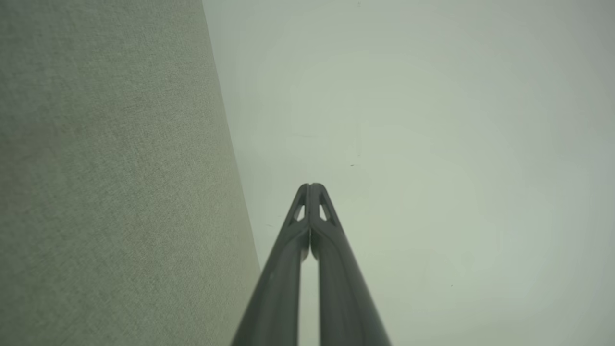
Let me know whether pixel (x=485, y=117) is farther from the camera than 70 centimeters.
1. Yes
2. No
2. No

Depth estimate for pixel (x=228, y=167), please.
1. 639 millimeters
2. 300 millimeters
2. 300 millimeters

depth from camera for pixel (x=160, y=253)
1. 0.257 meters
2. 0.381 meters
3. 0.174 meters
3. 0.174 meters

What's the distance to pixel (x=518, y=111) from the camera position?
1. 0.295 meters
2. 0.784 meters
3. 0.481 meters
3. 0.481 meters

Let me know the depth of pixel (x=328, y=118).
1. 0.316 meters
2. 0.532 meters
2. 0.532 meters

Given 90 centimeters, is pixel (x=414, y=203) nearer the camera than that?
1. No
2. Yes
2. Yes

